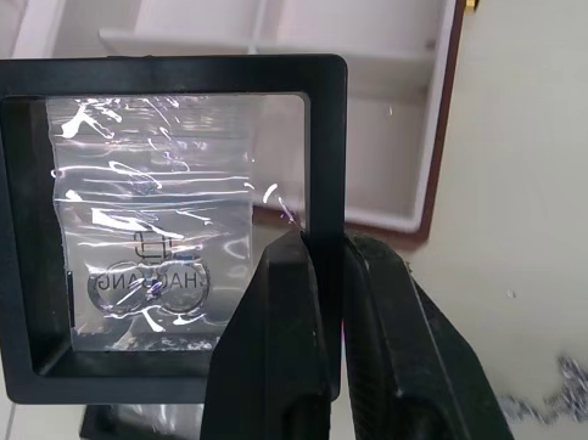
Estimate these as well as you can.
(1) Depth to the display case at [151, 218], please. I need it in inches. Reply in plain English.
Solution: 4.1 inches from the camera.
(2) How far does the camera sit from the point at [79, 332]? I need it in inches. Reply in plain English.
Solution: About 4.2 inches from the camera.
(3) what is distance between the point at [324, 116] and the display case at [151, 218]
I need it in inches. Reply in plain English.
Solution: Estimated: 1.7 inches.
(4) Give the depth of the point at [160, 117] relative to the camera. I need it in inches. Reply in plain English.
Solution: I'd estimate 3.9 inches.
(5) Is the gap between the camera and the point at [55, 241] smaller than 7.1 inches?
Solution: yes
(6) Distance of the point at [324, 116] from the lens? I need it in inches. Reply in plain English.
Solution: 3.6 inches, roughly.
